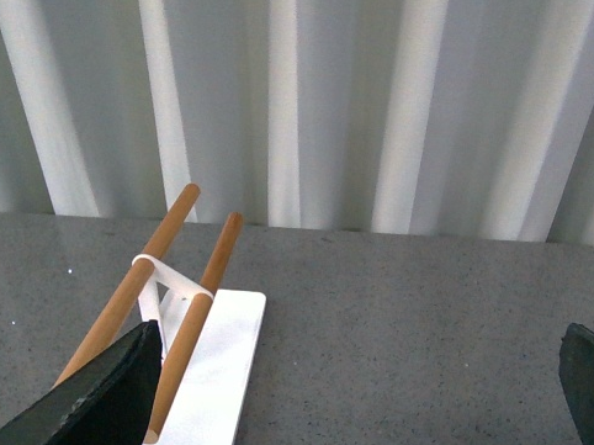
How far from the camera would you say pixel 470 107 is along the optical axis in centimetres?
61.6

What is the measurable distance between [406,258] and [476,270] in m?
0.09

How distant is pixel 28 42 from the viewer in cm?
57.4

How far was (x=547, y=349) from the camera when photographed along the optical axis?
1.614ft

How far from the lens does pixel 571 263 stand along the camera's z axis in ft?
2.09

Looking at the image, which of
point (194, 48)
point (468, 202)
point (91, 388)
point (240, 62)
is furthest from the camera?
point (468, 202)

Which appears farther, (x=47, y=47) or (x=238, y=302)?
(x=47, y=47)

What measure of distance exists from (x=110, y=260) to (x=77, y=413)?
581 mm

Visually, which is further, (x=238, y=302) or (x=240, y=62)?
(x=240, y=62)

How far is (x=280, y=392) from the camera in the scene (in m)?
0.44

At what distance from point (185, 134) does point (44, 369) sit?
309mm

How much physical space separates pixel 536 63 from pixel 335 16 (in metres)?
0.24

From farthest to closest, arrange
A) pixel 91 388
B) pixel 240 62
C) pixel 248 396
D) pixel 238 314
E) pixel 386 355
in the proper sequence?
pixel 240 62
pixel 238 314
pixel 386 355
pixel 248 396
pixel 91 388

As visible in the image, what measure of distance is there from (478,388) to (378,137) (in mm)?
335

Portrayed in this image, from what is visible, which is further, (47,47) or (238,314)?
(47,47)

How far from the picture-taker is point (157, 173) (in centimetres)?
71.3

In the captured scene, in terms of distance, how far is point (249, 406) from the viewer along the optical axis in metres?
0.43

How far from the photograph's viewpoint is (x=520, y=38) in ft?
1.87

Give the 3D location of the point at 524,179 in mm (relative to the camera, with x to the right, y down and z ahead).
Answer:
(297, -56, 634)

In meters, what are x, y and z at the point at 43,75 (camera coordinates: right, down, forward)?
(-0.301, -0.174, 0.596)

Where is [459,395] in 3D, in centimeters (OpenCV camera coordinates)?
(14.8, 15.7, 43.8)

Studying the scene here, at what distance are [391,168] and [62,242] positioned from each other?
0.44 metres

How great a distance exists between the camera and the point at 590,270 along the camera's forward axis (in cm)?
62.4
